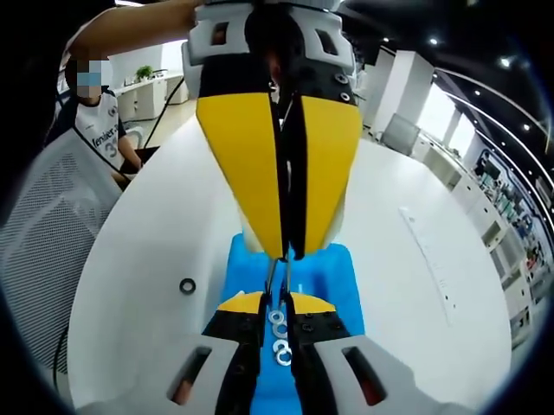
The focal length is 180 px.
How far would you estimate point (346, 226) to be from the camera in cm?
29.0

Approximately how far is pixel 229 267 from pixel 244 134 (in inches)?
5.33

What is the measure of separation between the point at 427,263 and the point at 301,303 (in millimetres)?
333

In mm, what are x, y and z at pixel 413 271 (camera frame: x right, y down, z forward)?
(233, 104, 243)

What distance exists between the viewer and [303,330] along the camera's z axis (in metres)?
0.066

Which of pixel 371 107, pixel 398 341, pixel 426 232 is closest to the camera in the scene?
pixel 398 341

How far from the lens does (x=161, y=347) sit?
11.3cm

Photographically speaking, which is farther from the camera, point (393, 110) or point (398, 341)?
point (393, 110)

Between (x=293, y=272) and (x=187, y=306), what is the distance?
12.6cm

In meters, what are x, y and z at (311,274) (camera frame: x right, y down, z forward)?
(0.038, 0.076, 0.208)

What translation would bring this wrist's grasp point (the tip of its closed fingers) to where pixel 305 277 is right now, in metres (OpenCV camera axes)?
(0.028, 0.017, 0.080)

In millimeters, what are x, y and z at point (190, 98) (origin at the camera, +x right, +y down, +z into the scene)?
(-2089, -2663, 3332)

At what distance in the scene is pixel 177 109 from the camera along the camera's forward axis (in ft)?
8.958

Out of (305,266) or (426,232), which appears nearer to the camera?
(305,266)

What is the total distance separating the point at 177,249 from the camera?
0.199m

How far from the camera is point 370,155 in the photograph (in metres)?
0.582

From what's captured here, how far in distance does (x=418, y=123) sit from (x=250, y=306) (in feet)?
16.093

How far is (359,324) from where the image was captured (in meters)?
0.128

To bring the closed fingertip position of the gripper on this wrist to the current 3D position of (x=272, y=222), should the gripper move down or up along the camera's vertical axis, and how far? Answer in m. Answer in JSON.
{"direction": "up", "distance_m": 0.059}

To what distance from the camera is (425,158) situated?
2.072 meters

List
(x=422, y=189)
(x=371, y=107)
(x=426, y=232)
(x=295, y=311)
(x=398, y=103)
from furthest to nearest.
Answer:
(x=371, y=107)
(x=398, y=103)
(x=422, y=189)
(x=426, y=232)
(x=295, y=311)

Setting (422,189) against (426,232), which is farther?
(422,189)

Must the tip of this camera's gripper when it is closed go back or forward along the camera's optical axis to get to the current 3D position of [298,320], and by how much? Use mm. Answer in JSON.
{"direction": "back", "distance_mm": 53}

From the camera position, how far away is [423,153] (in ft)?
6.801

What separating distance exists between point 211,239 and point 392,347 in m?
0.276

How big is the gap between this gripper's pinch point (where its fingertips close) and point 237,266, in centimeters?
6.2

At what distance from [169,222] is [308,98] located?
0.243 metres
